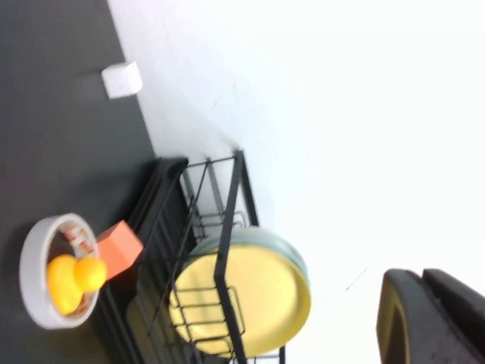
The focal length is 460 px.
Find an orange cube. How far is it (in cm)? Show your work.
Location: (120, 246)
Endpoints: (106, 231), (128, 267)
Size in pixels = √((128 - 106)² + (267 - 231)²) = 42 px
Real size ≈ 4.2 cm
Distance = focal length × real size / size in pixels = 460 × 4.2 / 42 = 46.0 cm
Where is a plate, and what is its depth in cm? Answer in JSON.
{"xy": [267, 277], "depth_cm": 62.6}
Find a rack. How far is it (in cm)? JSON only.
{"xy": [179, 211], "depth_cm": 70.7}
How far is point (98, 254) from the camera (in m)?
0.43
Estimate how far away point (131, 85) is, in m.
0.55
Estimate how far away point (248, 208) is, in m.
0.74
